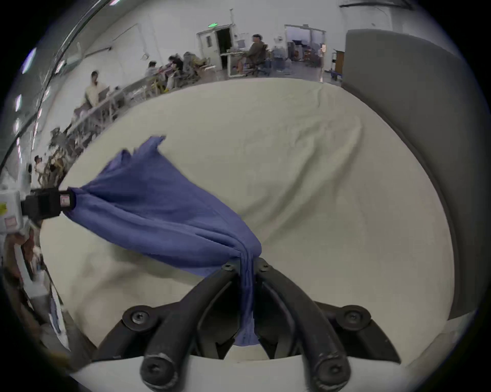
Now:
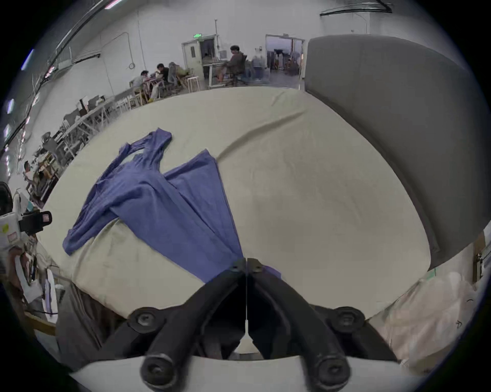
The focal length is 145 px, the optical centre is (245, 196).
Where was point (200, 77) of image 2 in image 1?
[218, 67]
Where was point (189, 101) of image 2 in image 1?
[209, 93]
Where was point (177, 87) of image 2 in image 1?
[194, 77]
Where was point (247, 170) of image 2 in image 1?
[316, 233]
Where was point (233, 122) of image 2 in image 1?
[276, 129]
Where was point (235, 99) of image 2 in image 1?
[267, 92]
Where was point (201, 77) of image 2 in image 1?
[219, 67]
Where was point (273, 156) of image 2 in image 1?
[347, 204]
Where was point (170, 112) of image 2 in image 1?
[185, 107]
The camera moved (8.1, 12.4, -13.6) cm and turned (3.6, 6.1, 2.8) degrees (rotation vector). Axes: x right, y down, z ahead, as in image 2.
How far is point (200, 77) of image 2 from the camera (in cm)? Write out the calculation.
In image 1: (218, 67)
Lens distortion: too large to triangulate
Depth ≈ 485.6 cm
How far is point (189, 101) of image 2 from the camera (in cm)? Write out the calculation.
In image 1: (209, 93)
Lens distortion: too large to triangulate
Depth ≈ 80.2 cm
